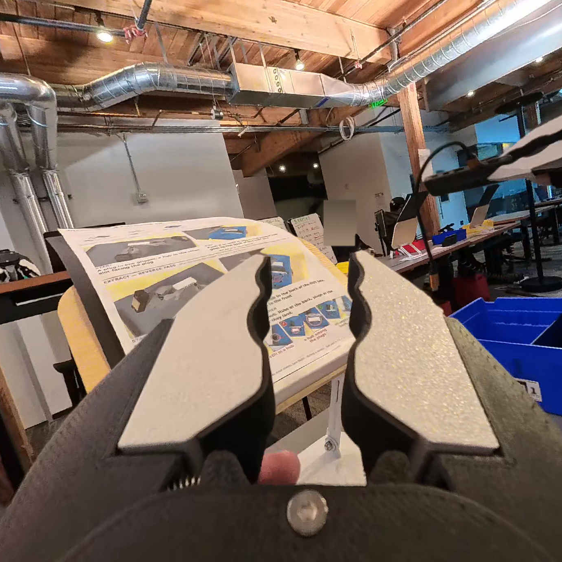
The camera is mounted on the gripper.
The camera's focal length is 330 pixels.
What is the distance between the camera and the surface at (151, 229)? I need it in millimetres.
544 millimetres
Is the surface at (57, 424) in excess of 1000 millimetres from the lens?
yes
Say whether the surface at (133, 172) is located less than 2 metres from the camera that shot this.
no
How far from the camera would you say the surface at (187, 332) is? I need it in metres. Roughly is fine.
0.09 metres
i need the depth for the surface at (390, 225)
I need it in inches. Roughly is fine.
137 inches
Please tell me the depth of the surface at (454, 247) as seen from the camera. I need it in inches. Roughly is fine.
110 inches
